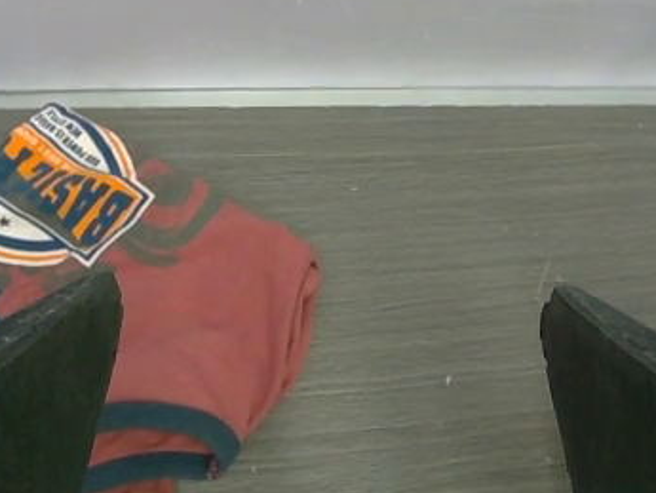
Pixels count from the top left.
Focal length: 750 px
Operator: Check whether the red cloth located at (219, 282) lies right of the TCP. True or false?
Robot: false
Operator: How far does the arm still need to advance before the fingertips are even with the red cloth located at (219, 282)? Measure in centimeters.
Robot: 17.1
